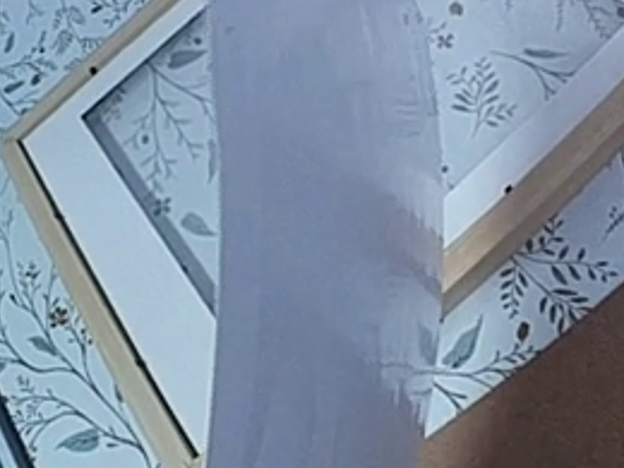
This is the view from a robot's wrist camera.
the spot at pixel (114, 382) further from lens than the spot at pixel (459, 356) yes
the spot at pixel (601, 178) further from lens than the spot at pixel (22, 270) no
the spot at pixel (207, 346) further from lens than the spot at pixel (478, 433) yes
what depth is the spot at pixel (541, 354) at 40.5cm
